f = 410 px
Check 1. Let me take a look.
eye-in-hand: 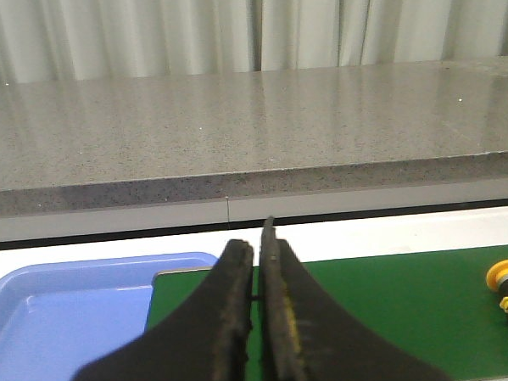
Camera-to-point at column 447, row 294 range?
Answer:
38.7 centimetres.
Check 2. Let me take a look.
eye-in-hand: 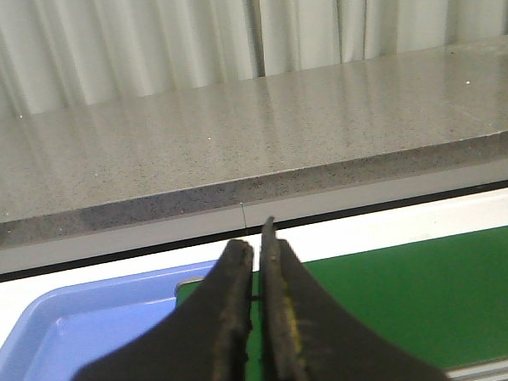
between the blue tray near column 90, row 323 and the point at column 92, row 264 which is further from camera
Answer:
The point at column 92, row 264.
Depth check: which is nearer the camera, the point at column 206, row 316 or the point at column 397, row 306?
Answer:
The point at column 206, row 316.
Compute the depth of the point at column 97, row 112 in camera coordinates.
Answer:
108.6 centimetres.
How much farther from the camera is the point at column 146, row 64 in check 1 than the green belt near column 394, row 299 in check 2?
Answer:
74.1 centimetres.
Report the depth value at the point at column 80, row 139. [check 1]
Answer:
72.9 centimetres.
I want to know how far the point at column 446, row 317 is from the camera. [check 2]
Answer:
34.7 centimetres.
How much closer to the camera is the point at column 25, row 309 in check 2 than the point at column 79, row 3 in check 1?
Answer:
52.9 centimetres.
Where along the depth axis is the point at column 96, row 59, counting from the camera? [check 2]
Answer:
111.2 centimetres.
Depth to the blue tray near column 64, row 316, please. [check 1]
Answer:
48.6 centimetres.
